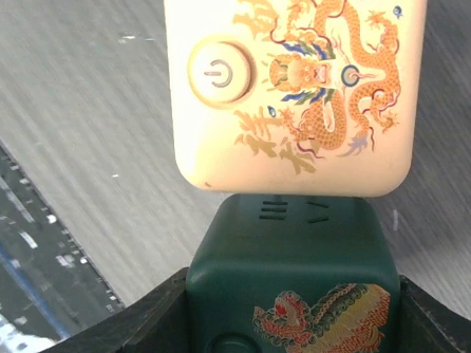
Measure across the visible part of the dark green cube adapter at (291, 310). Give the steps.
Physical span ~ 5.3 cm
Opposite edges: (188, 308), (395, 314)
Span in pixels = sqrt((395 - 188)**2 + (314 - 308)**2) = 207 px
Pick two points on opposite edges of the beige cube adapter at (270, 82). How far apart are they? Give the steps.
Physical span ~ 5.4 cm
Opposite edges: (170, 82), (417, 82)
Span in pixels = 417 - 170 = 247 px
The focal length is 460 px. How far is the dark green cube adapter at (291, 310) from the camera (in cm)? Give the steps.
Distance = focal length * physical span / span in pixels = 460 * 5.3 / 207 = 11.8 cm
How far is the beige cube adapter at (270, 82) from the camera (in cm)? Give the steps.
Distance = focal length * physical span / span in pixels = 460 * 5.4 / 247 = 10.1 cm
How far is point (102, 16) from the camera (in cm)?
21.3
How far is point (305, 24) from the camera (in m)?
0.095
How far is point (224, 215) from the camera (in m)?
0.136
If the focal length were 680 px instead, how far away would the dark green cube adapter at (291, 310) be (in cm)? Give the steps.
Distance = focal length * physical span / span in pixels = 680 * 5.3 / 207 = 17.4 cm
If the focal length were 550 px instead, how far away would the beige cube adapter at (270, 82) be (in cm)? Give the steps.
Distance = focal length * physical span / span in pixels = 550 * 5.4 / 247 = 12.0 cm
